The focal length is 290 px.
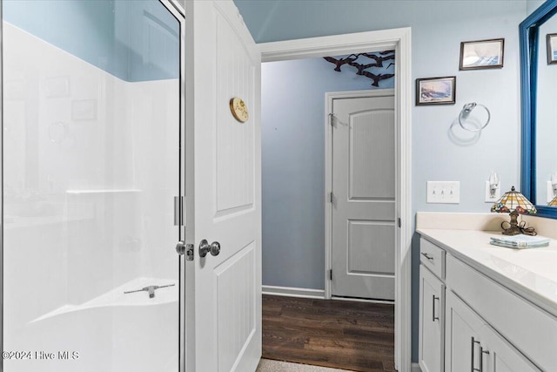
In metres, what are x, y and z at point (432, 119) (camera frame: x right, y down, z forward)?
(0.88, -0.38, 1.67)

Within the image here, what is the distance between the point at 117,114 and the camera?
6.05ft

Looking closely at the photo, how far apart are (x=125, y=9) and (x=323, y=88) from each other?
173cm

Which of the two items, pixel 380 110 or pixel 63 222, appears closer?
pixel 63 222

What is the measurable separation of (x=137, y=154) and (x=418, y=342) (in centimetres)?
212

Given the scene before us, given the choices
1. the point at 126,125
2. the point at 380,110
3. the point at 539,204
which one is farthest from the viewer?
the point at 380,110

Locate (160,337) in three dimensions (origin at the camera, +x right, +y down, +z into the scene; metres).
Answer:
(-0.76, 0.98, 1.89)

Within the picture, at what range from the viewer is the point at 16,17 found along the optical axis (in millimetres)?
1222

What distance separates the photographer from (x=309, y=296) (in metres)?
2.90

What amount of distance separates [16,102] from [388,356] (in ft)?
7.96

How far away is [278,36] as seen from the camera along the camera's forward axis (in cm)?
187

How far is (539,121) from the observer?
4.91ft

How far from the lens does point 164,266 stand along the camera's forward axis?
82.6 inches

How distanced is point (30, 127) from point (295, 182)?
6.79 feet

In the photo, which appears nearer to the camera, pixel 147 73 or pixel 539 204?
pixel 539 204

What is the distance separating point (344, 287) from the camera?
2861mm

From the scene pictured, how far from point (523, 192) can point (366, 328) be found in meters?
1.42

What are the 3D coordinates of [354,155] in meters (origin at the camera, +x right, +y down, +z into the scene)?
(0.73, -0.29, 2.82)

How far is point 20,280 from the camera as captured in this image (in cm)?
127

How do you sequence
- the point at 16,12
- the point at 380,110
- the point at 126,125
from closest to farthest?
the point at 16,12 < the point at 126,125 < the point at 380,110

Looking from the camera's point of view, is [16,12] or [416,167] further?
[416,167]

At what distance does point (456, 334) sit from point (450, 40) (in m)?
1.51

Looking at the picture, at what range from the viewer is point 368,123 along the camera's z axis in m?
2.79
